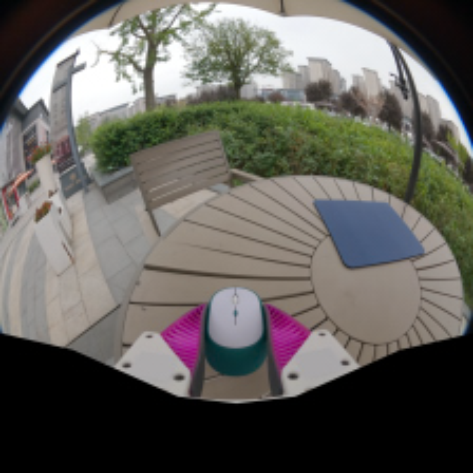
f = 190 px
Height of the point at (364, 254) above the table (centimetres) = 0.0
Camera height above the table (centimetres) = 20.9
